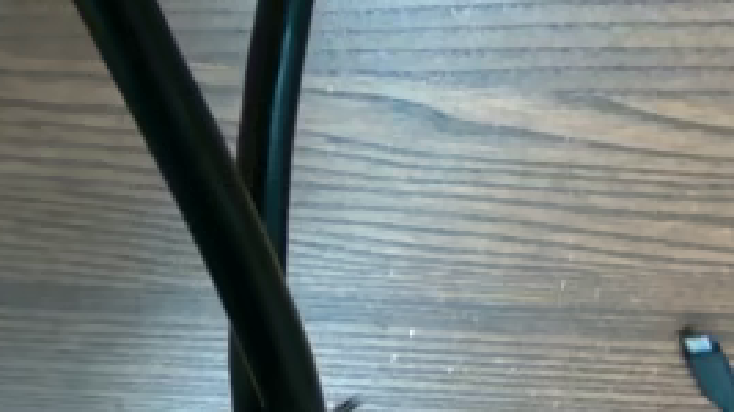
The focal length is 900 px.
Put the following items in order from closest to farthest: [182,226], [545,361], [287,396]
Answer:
1. [287,396]
2. [182,226]
3. [545,361]

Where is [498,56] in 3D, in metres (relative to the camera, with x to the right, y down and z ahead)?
(0.041, -0.047, 0.282)

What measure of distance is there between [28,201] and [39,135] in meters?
0.021

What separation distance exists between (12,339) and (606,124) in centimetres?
20.4

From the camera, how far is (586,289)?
0.311m

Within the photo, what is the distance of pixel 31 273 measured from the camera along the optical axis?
278 millimetres

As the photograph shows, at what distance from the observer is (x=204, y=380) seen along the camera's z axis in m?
0.298

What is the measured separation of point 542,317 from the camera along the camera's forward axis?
0.311m

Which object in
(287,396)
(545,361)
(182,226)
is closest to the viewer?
(287,396)

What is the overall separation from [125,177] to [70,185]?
1.7 centimetres

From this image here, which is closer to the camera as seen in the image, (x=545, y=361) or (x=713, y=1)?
(x=713, y=1)

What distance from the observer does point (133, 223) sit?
0.915ft

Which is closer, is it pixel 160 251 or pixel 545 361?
pixel 160 251

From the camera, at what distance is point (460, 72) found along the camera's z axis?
11.08 inches

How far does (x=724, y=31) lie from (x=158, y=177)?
186mm

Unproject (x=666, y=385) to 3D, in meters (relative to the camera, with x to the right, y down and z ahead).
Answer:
(0.105, 0.063, 0.327)

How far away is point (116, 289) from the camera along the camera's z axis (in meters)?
0.284

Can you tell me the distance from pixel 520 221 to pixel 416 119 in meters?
0.050

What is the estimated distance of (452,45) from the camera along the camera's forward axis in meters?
0.278

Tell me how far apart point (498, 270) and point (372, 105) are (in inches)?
2.82

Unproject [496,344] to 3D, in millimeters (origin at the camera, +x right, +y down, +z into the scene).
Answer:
(43, 47, 312)

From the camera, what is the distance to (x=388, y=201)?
29.0 centimetres
